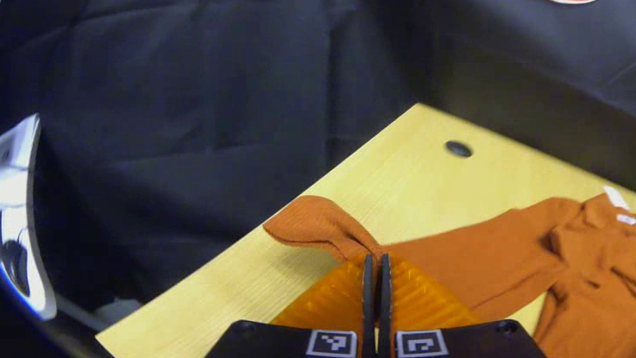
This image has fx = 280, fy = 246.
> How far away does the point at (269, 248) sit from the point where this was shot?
approximately 26.2 centimetres
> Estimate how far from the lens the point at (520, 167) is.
approximately 37.0 centimetres
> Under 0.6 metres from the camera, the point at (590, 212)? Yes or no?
yes
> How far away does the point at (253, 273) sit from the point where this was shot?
approximately 24.0 centimetres
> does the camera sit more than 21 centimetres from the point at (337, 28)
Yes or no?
yes
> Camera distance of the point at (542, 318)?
approximately 17.2 centimetres
